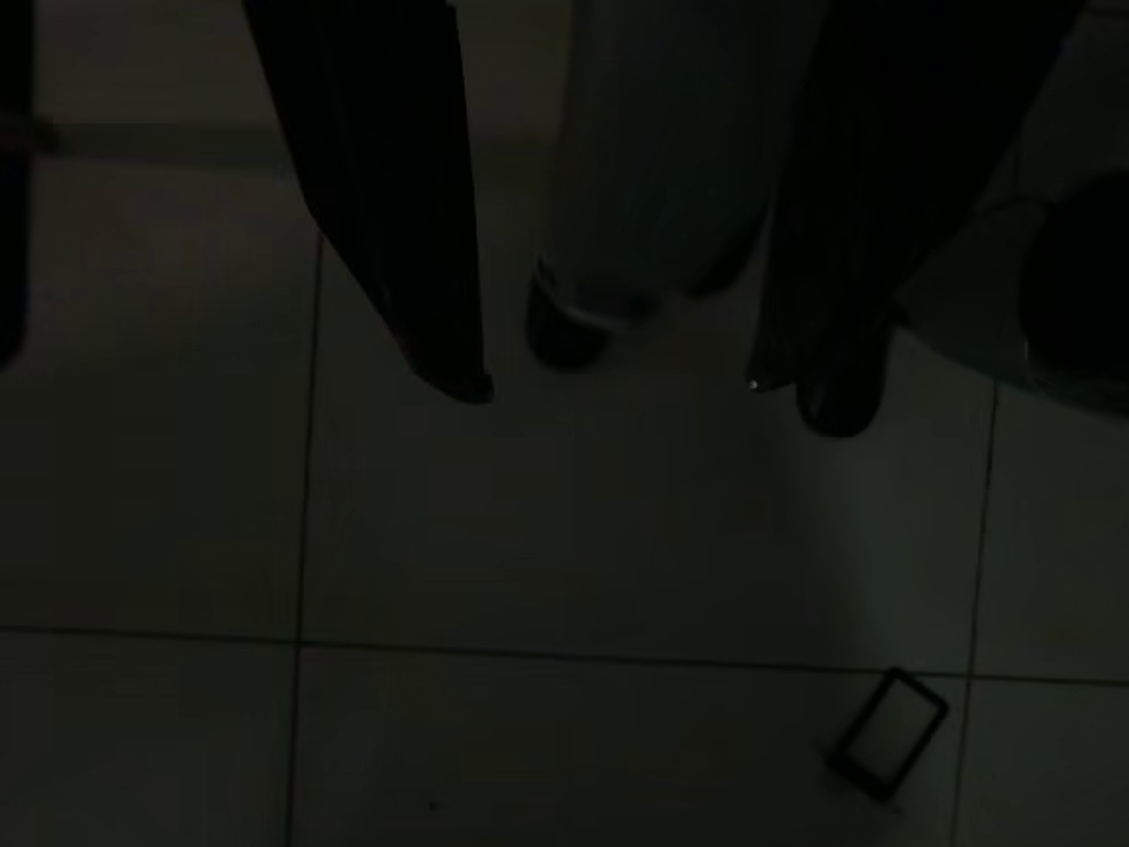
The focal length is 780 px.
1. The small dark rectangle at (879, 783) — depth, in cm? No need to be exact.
69 cm
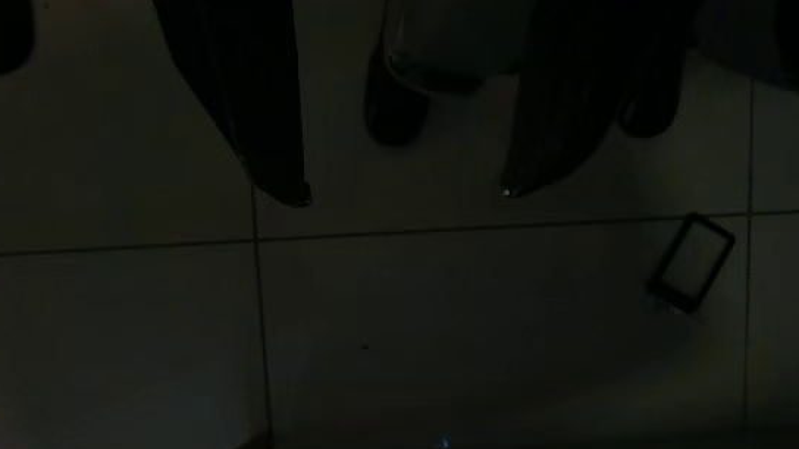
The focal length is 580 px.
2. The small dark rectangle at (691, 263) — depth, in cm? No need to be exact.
69 cm
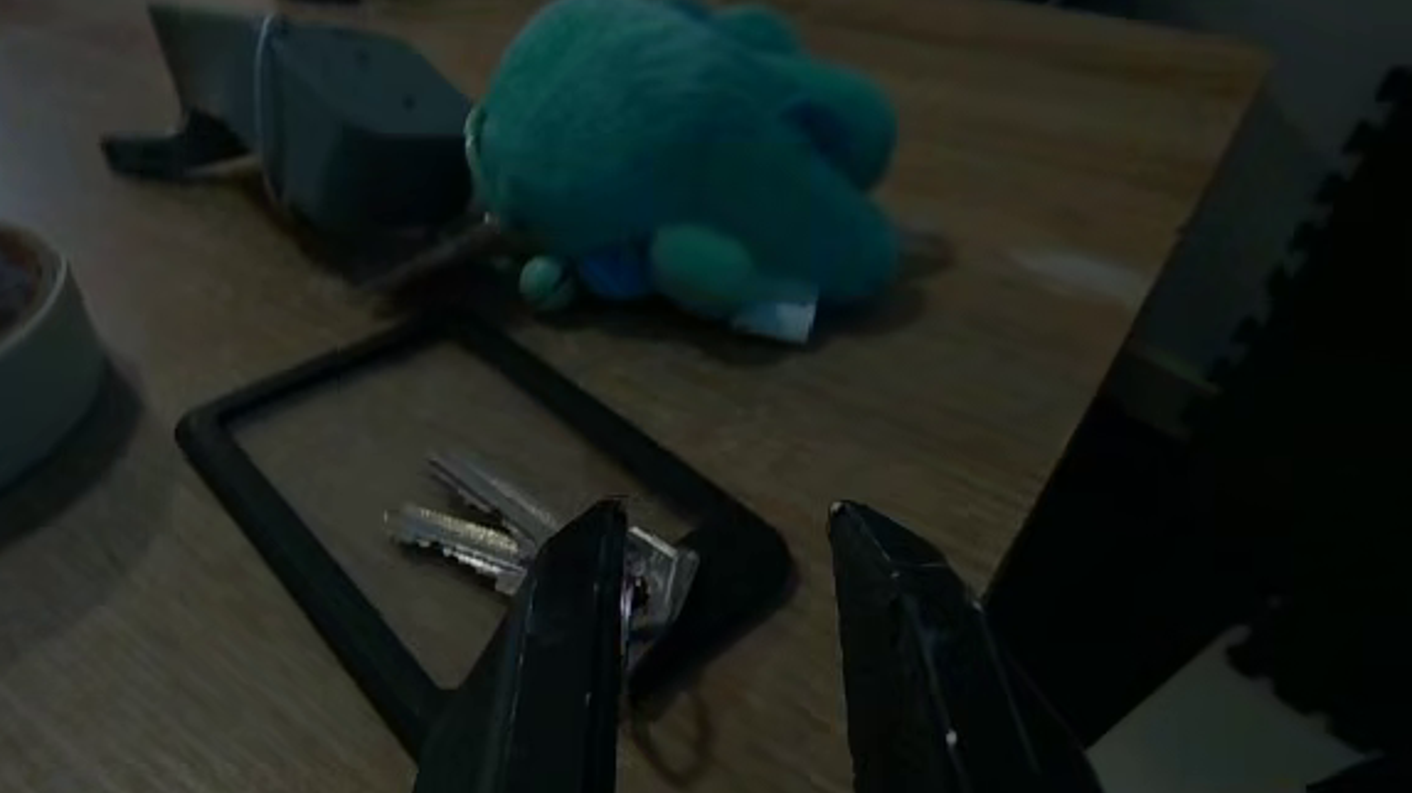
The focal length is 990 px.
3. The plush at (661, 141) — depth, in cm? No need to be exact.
21 cm
